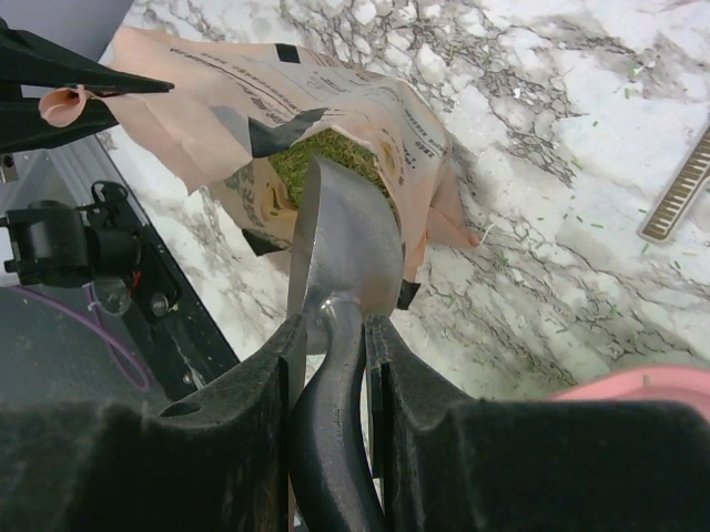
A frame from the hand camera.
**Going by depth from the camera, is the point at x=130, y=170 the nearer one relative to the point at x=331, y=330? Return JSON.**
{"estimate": false}

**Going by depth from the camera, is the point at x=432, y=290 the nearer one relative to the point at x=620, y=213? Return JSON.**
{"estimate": false}

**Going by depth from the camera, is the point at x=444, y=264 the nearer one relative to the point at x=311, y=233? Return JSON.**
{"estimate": false}

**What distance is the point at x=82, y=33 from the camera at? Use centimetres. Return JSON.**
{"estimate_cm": 59.0}

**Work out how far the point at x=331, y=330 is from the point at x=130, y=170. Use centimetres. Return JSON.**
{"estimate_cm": 54.7}

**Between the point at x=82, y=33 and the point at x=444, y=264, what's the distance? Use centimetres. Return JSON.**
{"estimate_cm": 58.7}

